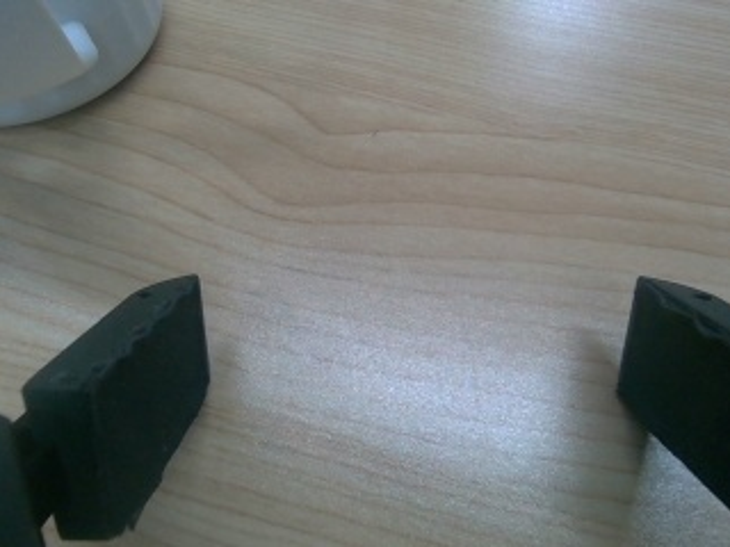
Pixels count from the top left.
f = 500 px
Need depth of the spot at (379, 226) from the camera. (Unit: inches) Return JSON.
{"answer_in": 4.7}
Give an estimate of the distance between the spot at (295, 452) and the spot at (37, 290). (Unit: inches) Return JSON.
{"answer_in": 2.8}
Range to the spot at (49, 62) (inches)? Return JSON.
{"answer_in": 3.8}
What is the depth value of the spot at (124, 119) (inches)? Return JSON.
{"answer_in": 5.4}
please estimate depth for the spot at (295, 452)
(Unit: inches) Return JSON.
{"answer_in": 3.8}
